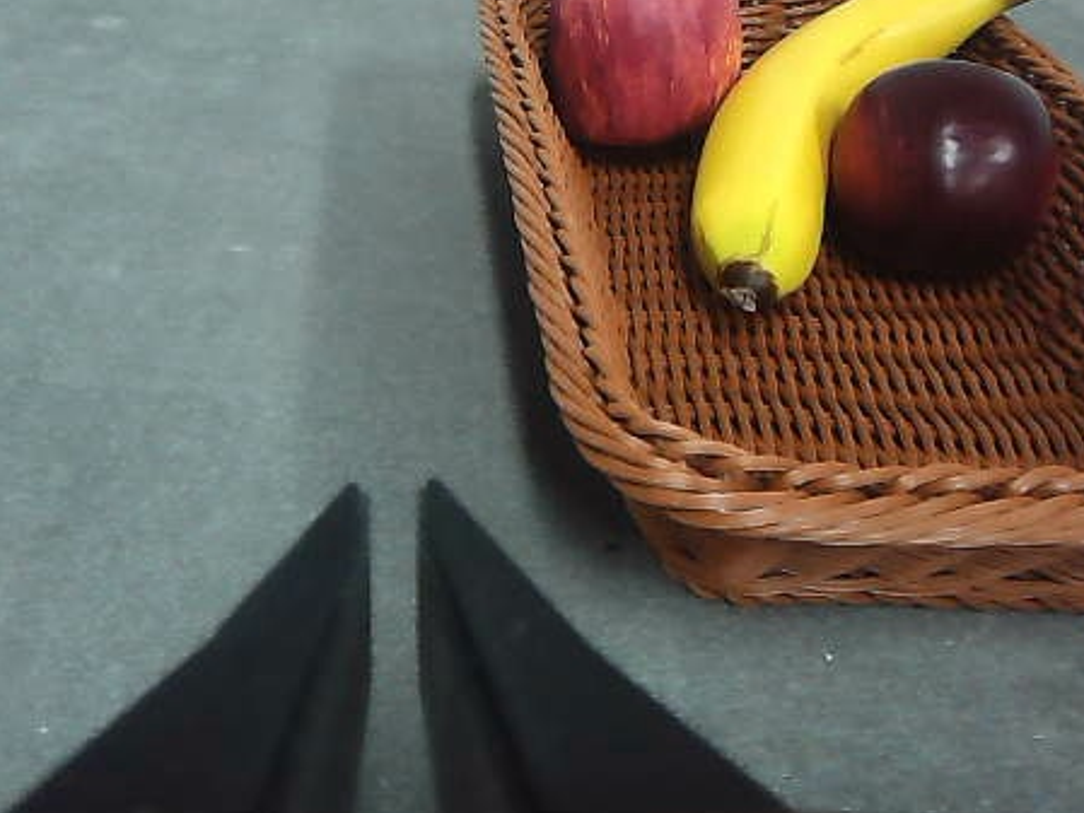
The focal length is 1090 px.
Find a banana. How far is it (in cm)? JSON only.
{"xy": [759, 189], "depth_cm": 32.7}
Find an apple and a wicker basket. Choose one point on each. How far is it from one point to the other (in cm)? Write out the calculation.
Apple: pixel (643, 20), depth ≈ 37.1 cm
Wicker basket: pixel (889, 437), depth ≈ 29.3 cm
Offset in the image plane ≈ 13.7 cm
Depth offset = 37.1 - 29.3 = 7.8 cm
Distance = sqrt(offset in the image plane^2 + depth offset^2) = sqrt(13.7^2 + 7.8^2) = 15.8 cm
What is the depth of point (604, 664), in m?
0.08
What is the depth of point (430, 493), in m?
0.12
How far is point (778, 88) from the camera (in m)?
0.37
